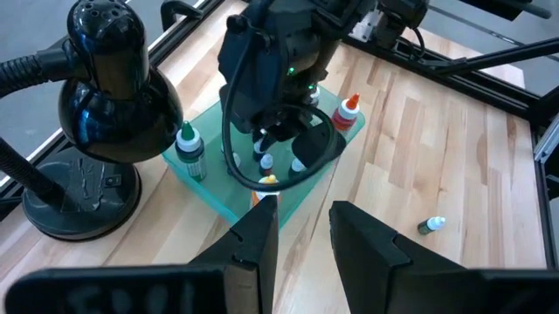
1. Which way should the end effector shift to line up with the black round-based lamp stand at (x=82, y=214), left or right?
left
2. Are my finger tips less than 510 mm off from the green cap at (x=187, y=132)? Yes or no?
Yes.
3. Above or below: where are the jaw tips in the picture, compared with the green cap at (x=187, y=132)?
Below.
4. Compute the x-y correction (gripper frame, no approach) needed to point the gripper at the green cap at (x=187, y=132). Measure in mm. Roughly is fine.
119 to the left, then 25 down
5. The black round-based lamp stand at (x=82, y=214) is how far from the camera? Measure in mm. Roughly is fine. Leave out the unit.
335
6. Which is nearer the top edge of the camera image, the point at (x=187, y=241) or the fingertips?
The fingertips.
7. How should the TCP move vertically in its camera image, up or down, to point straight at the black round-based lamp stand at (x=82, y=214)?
down
